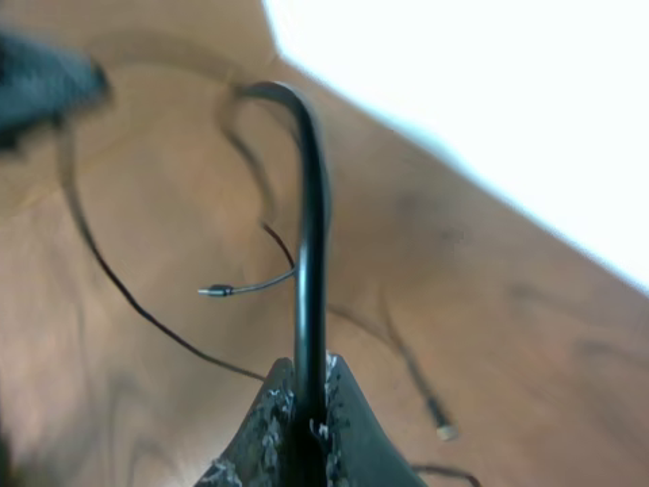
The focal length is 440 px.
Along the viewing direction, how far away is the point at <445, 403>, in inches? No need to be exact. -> 19 in
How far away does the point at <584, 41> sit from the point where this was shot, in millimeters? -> 393 mm
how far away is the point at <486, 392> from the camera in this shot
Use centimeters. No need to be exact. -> 47 cm
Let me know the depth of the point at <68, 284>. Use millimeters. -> 701 mm
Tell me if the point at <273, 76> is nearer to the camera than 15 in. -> no
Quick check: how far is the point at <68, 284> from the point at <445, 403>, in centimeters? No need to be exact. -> 61 cm
